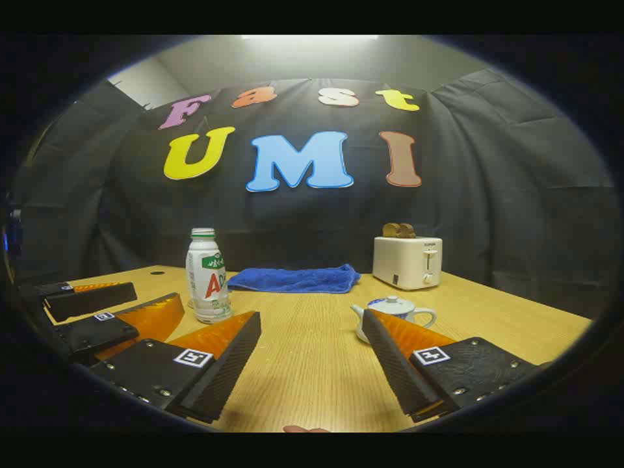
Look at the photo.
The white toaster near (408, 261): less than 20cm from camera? No.
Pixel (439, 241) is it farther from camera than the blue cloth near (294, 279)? No.
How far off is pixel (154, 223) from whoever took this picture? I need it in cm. It's roughly 66.9cm from the lens.
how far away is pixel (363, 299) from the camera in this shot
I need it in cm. Close to 42.5cm.
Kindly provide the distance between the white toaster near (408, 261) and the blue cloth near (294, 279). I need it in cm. It comes to 29.7cm.
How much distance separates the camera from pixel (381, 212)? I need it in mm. Estimated at 690mm.
